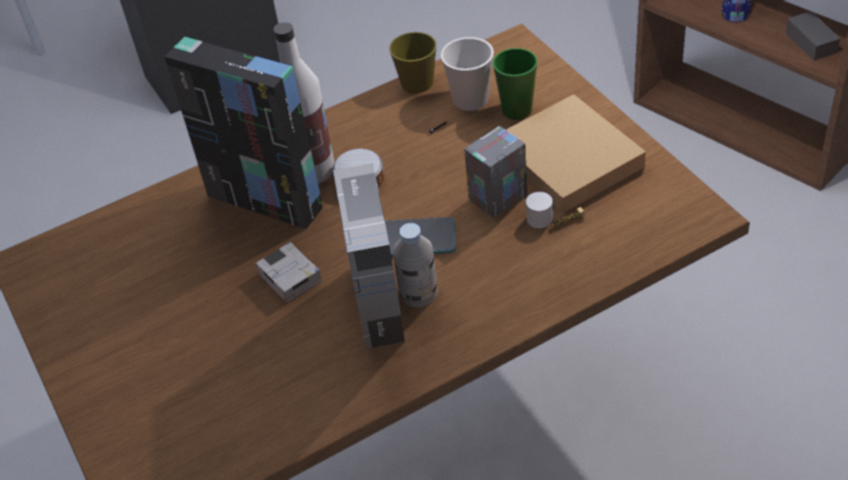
Query: Looking at this photo, what's the depth of the box at pixel (496,171)?
Result: 6.2 feet
Query: Is the spot at (302,130) nearer the camera than the spot at (784,451) is? True or false?
Result: True
Query: Camera-to-cup at pixel (468,71) range?
Result: 6.7 feet
Query: Estimate the distance between the camera and the spot at (362,151).
Result: 6.7 feet
Query: Depth-wise, the spot at (734,15) or the spot at (519,132): which comes first?
Result: The spot at (519,132)
Query: Estimate the distance between the camera and the spot at (523,78).
Result: 6.6 feet
